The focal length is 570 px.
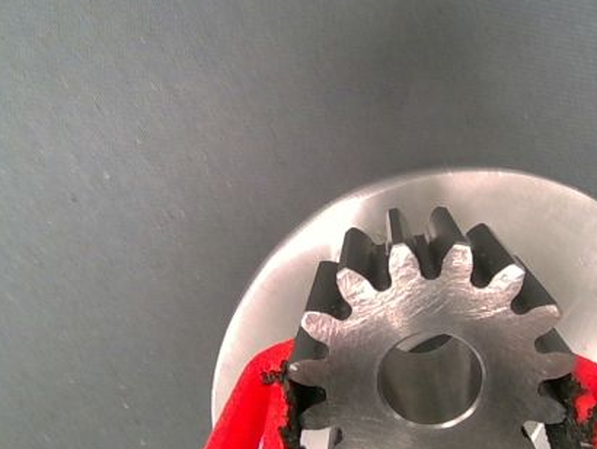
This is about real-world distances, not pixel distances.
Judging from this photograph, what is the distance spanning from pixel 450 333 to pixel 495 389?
0.012 meters

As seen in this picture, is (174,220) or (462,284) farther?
(174,220)

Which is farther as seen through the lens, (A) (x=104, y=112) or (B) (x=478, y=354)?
(A) (x=104, y=112)

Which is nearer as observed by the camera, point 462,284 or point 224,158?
point 462,284

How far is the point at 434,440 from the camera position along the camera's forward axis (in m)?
0.083

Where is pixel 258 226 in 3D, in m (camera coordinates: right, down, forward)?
(-0.010, 0.001, 0.144)

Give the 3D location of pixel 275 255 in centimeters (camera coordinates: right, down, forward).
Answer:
(-0.5, 0.8, 14.3)

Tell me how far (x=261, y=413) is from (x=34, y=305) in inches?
3.66

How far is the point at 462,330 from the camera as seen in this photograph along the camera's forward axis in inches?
3.03

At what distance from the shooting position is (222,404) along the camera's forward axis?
149mm

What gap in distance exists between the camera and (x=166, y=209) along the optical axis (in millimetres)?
143

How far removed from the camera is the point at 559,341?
7.9cm

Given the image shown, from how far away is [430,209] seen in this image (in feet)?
0.444

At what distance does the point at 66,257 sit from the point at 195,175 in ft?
0.125

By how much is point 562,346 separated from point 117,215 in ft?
0.350

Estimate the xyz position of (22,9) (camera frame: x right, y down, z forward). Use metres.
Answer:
(-0.060, -0.047, 0.131)

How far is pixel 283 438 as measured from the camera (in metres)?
0.075

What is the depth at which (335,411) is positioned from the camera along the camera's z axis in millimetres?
83

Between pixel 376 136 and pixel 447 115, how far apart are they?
0.73 inches

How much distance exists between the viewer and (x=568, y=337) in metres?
0.146

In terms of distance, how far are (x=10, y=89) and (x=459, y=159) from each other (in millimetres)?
106
